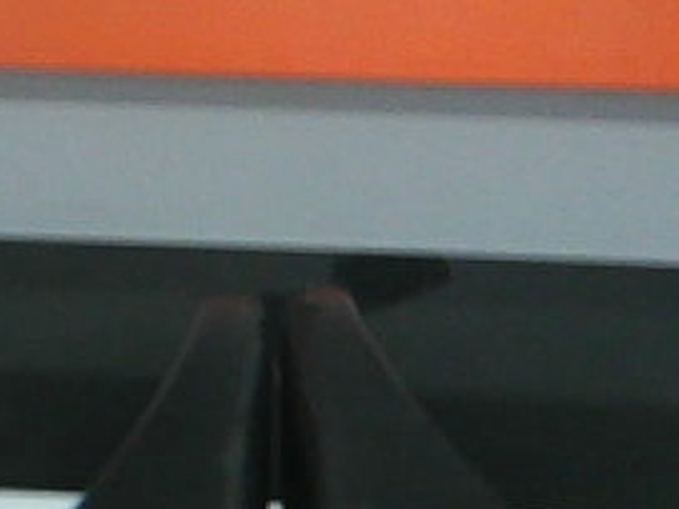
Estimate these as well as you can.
the orange bar at 219,11 camera depth: 21 cm
point-to-point distance the point at 301,76–the point at 134,159: 4 cm
